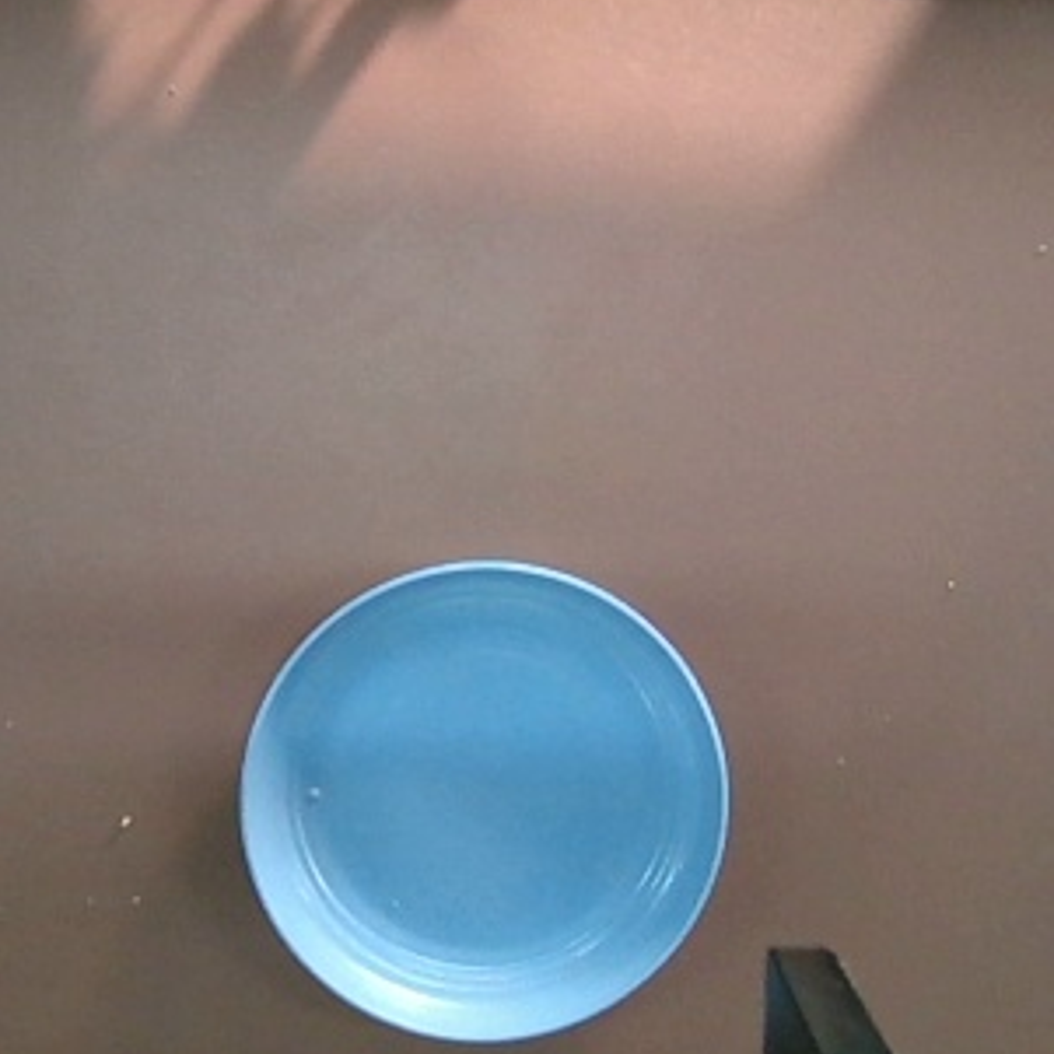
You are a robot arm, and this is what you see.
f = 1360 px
[request] is the blue plate seen at <488, 754> thinner than 0.3 metres across
[reply] yes
[request] Can you tell how far the blue plate seen at <488, 754> is from the camera? Tell me briefly.
[reply] Looks like 0.569 metres.
